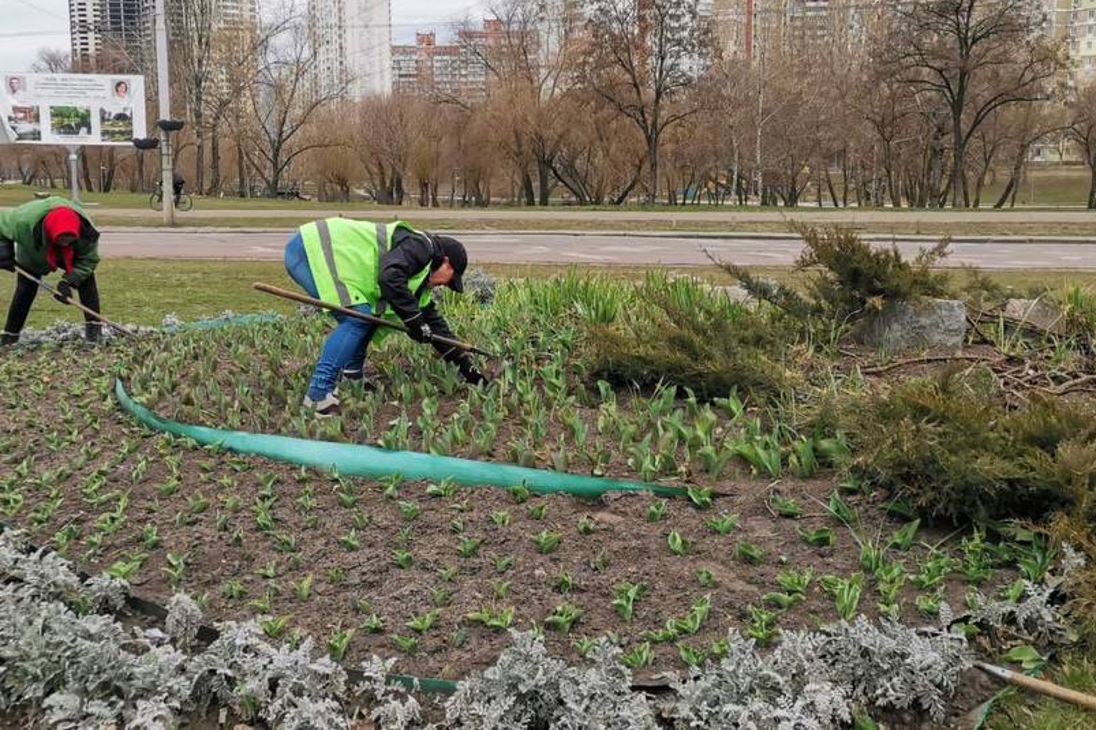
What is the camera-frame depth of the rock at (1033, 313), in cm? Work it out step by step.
Opposite edges: (1003, 306), (1065, 324)
Real size across the line of sight ≈ 34.6 cm
Apparent size = √((1065 - 1003)² + (324 - 306)²) = 65 px
Focal length ≈ 1110 px
Depth = focal length · real size / apparent size = 1110 · 34.6 / 65 = 590.9 cm
